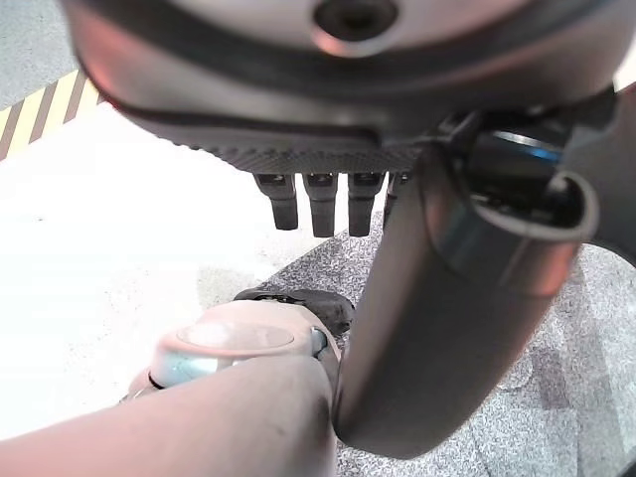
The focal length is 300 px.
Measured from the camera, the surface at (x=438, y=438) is 9 cm away.
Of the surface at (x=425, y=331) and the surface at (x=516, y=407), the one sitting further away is the surface at (x=516, y=407).
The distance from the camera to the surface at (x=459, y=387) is 8 cm.
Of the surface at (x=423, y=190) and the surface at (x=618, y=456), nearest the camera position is the surface at (x=423, y=190).
